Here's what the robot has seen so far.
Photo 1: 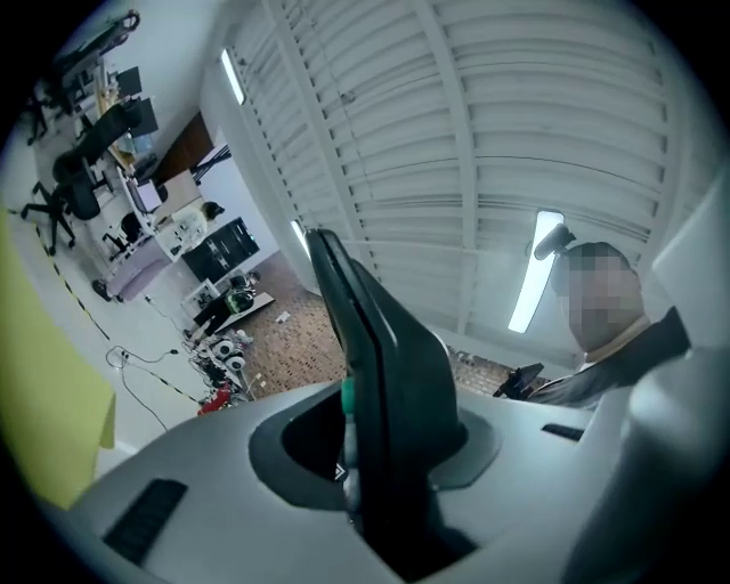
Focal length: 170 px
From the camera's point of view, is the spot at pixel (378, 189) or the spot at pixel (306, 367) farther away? the spot at pixel (306, 367)
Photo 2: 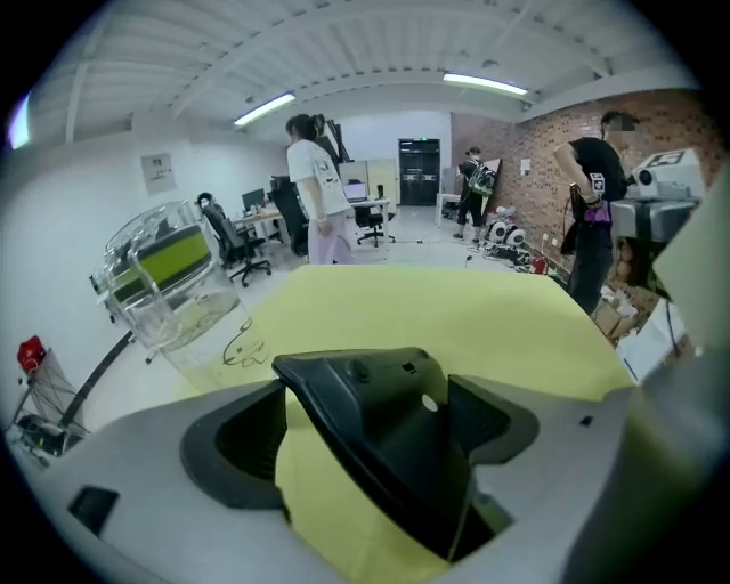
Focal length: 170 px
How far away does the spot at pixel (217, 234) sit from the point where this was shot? 1.70 m
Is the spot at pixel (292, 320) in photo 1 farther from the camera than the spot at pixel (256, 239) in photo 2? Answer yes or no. yes
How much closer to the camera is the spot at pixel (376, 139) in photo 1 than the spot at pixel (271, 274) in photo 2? 0.84 m
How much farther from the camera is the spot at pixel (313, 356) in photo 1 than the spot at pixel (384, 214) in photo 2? 0.67 m
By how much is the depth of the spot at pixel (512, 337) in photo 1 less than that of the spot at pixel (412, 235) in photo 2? 1.29 m
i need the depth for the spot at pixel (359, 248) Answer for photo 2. 2.79 m
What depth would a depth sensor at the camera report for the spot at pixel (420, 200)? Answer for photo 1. 1.67 m
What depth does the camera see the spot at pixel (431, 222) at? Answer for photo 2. 4.03 m
